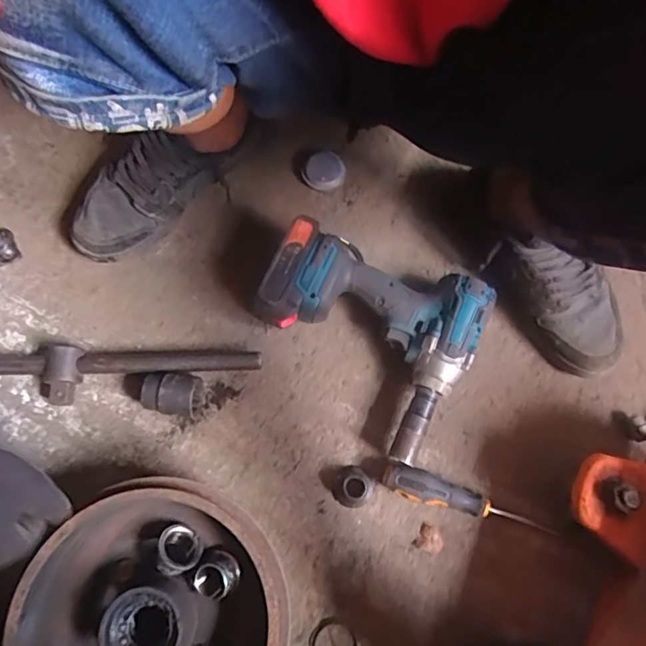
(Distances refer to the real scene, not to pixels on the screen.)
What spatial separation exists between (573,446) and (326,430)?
26.8 cm

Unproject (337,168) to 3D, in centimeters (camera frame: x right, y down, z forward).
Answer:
(1.8, -18.9, 63.0)

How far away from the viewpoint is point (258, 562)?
0.438 meters

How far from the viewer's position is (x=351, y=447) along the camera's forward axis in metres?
0.553

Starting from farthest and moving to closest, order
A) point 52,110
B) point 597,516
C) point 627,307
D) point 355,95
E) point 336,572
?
point 627,307
point 336,572
point 597,516
point 355,95
point 52,110

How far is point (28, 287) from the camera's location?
0.587m

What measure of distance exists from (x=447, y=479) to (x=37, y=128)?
0.647 metres

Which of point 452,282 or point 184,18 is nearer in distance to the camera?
point 184,18

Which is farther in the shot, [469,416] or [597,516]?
[469,416]

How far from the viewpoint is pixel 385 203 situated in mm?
634

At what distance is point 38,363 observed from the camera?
54.1 cm

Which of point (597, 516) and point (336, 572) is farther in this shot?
point (336, 572)

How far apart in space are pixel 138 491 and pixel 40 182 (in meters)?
0.407

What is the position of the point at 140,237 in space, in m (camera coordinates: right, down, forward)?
(-0.204, -0.096, 0.577)

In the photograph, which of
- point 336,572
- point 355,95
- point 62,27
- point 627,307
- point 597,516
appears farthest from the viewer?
point 627,307

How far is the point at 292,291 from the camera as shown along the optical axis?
51.8 cm

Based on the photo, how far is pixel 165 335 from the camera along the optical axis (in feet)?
1.902

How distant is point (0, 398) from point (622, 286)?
718 mm

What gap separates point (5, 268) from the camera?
58.7 cm

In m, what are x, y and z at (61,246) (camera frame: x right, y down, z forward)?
(-0.308, -0.091, 0.606)

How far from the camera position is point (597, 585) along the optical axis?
0.503 m

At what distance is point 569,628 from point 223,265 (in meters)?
0.520

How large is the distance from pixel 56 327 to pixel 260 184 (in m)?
0.288
